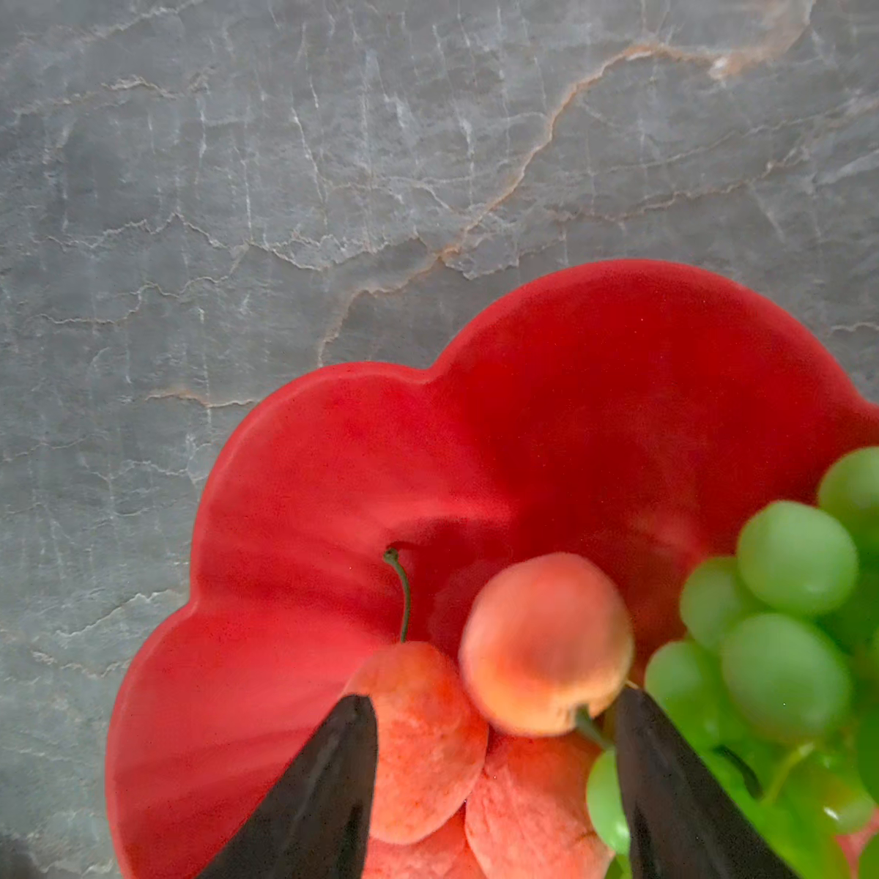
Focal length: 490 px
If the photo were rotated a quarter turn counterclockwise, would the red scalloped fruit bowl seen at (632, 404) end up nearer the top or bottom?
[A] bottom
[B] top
B
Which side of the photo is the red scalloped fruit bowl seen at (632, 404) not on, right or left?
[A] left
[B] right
A
